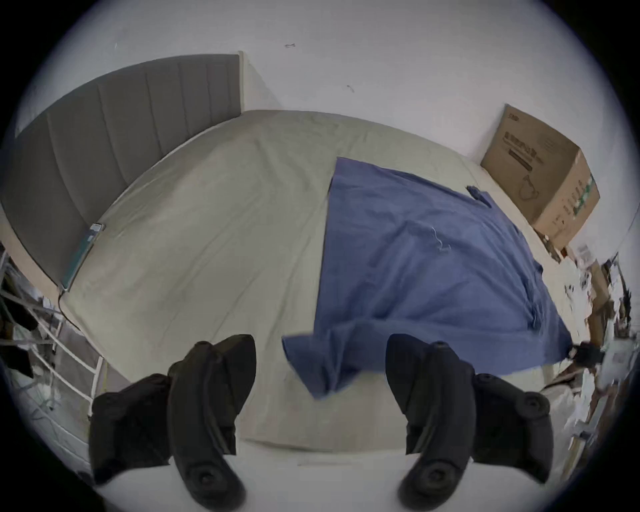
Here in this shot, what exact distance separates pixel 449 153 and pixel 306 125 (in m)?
0.730

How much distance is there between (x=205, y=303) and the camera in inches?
7.00

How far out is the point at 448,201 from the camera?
14.67 inches

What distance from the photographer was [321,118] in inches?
27.95

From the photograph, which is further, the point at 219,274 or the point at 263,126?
the point at 263,126

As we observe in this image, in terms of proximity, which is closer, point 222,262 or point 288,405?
point 288,405

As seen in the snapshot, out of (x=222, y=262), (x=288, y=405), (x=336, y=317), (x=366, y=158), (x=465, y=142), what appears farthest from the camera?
(x=465, y=142)

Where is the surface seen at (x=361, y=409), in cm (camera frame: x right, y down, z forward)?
(3.9, 14.3, 13.7)

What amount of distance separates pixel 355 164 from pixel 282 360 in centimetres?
42.5

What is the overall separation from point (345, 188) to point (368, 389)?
318 mm

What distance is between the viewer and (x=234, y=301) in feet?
0.607

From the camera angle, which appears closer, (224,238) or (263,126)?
(224,238)

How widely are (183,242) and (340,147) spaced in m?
0.460

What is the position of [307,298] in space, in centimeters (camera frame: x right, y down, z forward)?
(-1.4, 4.5, 19.9)

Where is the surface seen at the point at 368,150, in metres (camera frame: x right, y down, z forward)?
(0.142, -0.314, 0.493)

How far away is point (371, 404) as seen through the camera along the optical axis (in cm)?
14.1

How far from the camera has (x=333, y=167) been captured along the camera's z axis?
1.283 feet

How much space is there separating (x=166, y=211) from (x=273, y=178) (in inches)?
8.36

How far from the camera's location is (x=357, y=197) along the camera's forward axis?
0.322 metres

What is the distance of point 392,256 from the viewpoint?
9.61 inches

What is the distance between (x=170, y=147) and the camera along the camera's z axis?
1.376 ft

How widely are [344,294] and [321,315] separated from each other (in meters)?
0.035

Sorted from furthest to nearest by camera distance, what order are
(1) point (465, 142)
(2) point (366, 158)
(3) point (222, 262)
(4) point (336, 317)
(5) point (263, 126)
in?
(1) point (465, 142)
(5) point (263, 126)
(2) point (366, 158)
(3) point (222, 262)
(4) point (336, 317)
